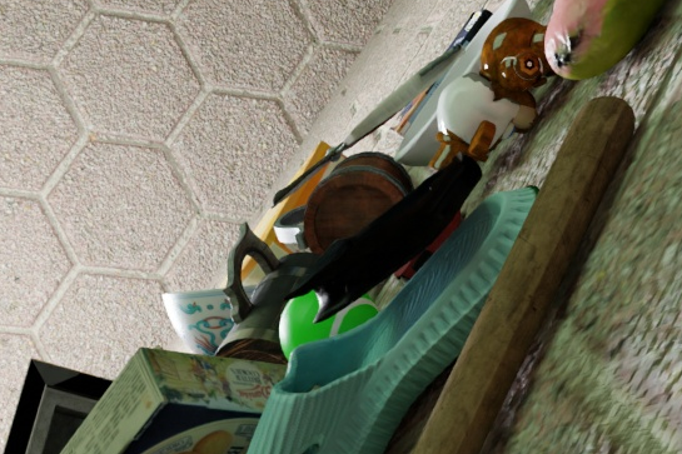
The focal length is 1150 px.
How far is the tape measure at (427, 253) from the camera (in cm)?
74.9
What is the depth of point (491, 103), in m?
0.690
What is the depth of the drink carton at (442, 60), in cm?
100.5
